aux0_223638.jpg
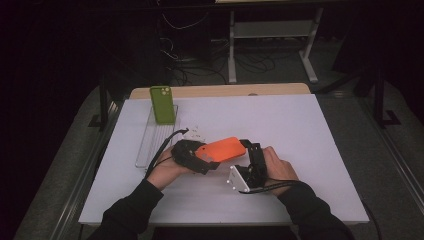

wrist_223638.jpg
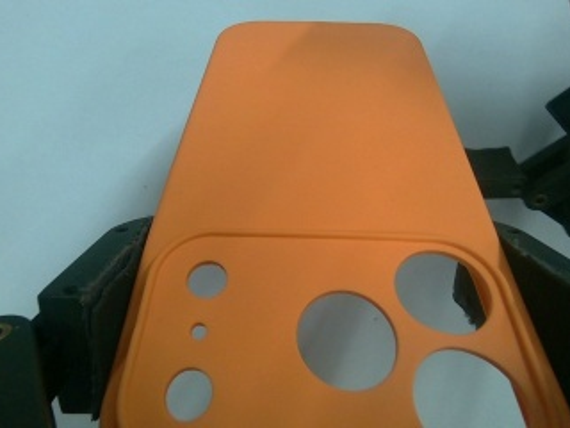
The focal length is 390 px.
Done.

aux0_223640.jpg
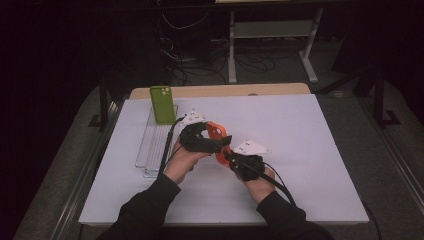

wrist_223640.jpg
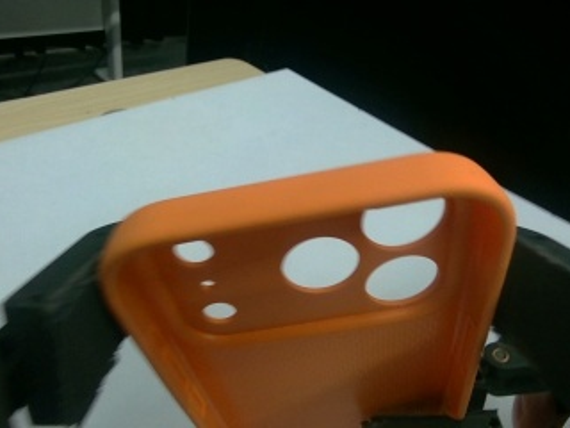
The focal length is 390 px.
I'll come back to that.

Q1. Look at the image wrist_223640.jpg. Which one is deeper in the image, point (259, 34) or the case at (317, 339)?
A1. Point (259, 34) lies farther out.

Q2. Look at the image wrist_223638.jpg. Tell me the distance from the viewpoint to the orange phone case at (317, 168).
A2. Roughly 86 mm.

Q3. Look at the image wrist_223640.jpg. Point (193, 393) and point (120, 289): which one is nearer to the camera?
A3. Point (120, 289), it seems.

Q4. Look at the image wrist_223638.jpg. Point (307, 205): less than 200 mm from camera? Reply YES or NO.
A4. YES

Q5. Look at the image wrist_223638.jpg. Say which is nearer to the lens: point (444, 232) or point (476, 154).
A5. The closer one is point (444, 232).

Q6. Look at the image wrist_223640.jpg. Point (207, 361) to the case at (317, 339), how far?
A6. I get 27 mm.

